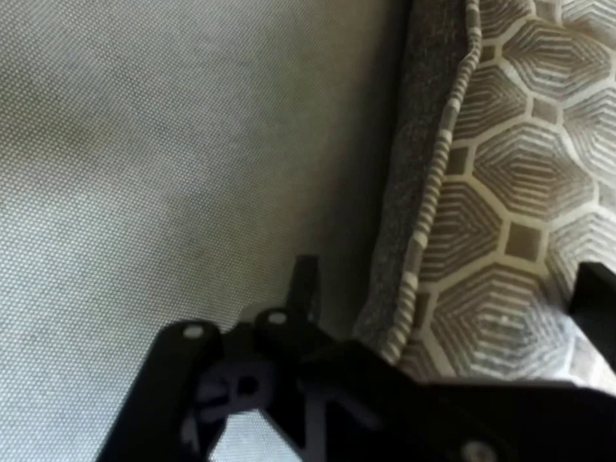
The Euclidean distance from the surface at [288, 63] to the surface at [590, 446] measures 229 mm.
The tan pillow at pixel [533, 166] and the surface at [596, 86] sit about 56 mm from each other.
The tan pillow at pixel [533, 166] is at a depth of 173 mm.
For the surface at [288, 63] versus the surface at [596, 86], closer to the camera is the surface at [596, 86].
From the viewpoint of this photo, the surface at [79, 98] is 191 mm away.
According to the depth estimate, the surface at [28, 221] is 175 mm from the camera.
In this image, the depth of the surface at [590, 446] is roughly 76 mm.
